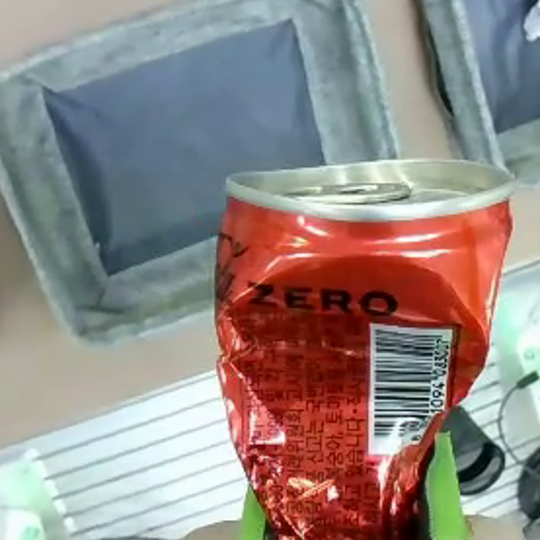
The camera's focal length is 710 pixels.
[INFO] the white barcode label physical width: 1.3cm.
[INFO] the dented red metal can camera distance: 11.7cm.
